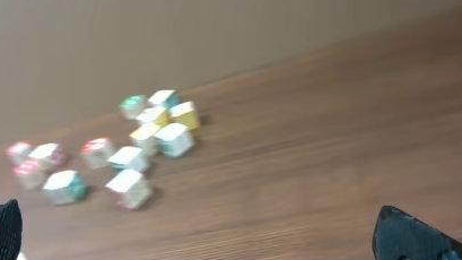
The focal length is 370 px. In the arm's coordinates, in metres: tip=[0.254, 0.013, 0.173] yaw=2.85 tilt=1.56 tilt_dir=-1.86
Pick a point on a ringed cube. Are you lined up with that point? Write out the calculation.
Ringed cube: pixel (129, 185)
Going straight down, the gripper lands: below the picture
Gap right in the picture: about -0.133 m
Gap up in the picture: about 0.248 m
Picture right, in the arm's axes = (cos(yaw), sin(yaw)) = (cos(2.85), sin(2.85)) = (-0.958, 0.287)
Picture up, in the arm's axes = (-sin(yaw), cos(yaw)) = (-0.287, -0.958)
Move = gap right * picture right + gap up * picture up = -0.133 * (-0.958, 0.287) + 0.248 * (-0.287, -0.958) = (0.056, -0.276) m
New position = tip + move = (0.254, 0.013) + (0.056, -0.276) = (0.310, -0.263) m
Length of the move = sqrt(0.056^2 + (-0.276)^2) = 0.282 m
Lined up (within 0.02 m)? 0.282 >= 0.02, so no
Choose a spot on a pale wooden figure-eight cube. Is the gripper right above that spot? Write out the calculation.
Pale wooden figure-eight cube: pixel (99, 149)
Going straight down, the gripper lands: below the picture
Gap right in the picture: about -0.198 m
Gap up in the picture: about 0.351 m
Picture right, in the arm's axes = (cos(yaw), sin(yaw)) = (cos(2.85), sin(2.85)) = (-0.958, 0.287)
Picture up, in the arm's axes = (-sin(yaw), cos(yaw)) = (-0.287, -0.958)
Move = gap right * picture right + gap up * picture up = -0.198 * (-0.958, 0.287) + 0.351 * (-0.287, -0.958) = (0.089, -0.393) m
New position = tip + move = (0.254, 0.013) + (0.089, -0.393) = (0.343, -0.380) m
Length of the move = sqrt(0.089^2 + (-0.393)^2) = 0.403 m
Lined up (within 0.02 m)? 0.403 >= 0.02, so no
